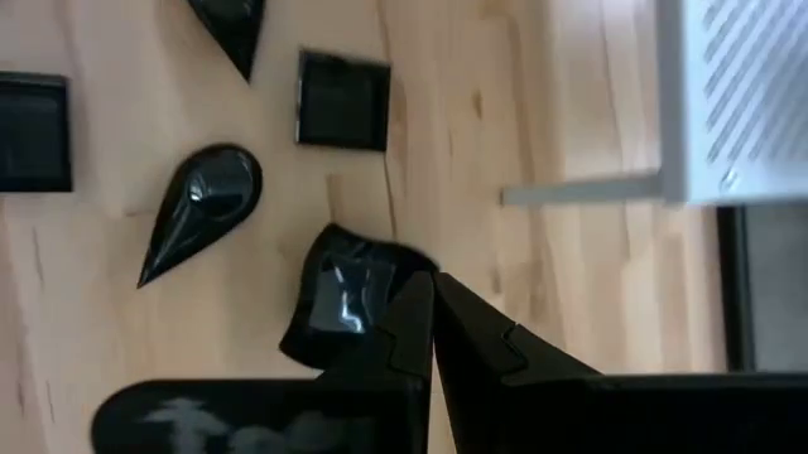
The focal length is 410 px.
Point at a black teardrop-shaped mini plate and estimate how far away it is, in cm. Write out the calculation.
Location: (217, 182)
Edges: (169, 187), (212, 243)
Size in pixels = √((212 − 169)² + (243 − 187)²) = 71 px
Physical size ≈ 4.1 cm
Depth = focal length × physical size ÷ size in pixels = 410 × 4.1 ÷ 71 = 23.7 cm
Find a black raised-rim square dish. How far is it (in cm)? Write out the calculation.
Location: (34, 128)
Edges: (35, 75), (35, 191)
Size in pixels = 191 − 75 = 116 px
Physical size ≈ 6.2 cm
Depth = focal length × physical size ÷ size in pixels = 410 × 6.2 ÷ 116 = 21.9 cm
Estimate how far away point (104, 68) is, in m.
0.238
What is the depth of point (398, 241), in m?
0.307
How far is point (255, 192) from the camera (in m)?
0.263
